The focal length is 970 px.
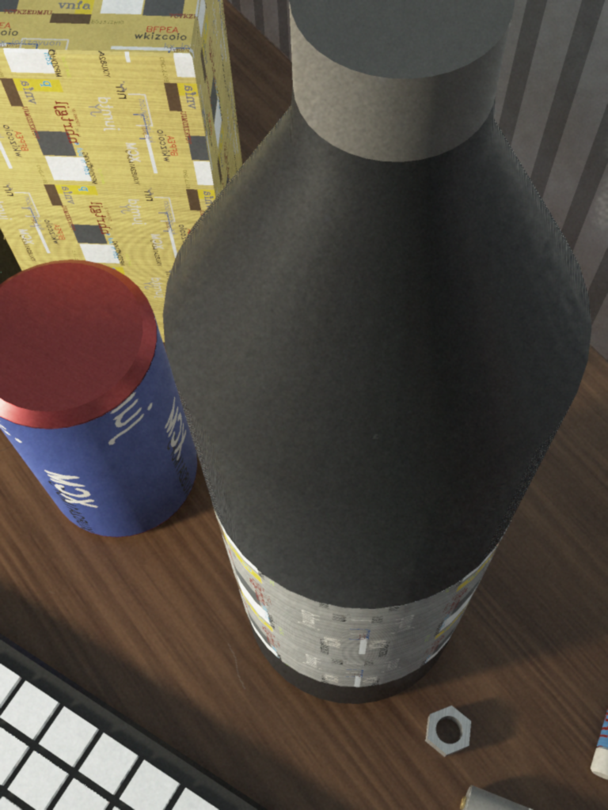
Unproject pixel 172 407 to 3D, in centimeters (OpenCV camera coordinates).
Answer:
(-5.0, 0.1, 36.6)

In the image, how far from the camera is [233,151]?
40.6 centimetres

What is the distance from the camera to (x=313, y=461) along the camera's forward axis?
177mm

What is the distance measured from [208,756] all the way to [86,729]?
4.9 centimetres

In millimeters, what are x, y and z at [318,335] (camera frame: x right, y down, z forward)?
(2, -12, 161)

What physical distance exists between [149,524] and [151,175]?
0.486 feet

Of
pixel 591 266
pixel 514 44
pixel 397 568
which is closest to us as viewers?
pixel 397 568

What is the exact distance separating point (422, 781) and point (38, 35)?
302 mm

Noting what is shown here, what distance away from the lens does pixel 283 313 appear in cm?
16.3

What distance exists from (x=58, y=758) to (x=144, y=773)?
0.113ft

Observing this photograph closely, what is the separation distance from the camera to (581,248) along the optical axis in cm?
55.3

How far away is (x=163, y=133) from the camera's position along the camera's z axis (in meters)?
0.331

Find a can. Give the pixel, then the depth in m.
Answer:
(93, 397), 0.316 m

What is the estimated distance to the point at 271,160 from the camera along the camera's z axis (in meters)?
0.157

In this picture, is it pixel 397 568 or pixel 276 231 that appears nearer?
pixel 276 231

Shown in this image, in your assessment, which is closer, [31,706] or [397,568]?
[397,568]

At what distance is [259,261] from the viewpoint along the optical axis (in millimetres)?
163

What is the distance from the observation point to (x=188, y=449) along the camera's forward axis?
40.7cm
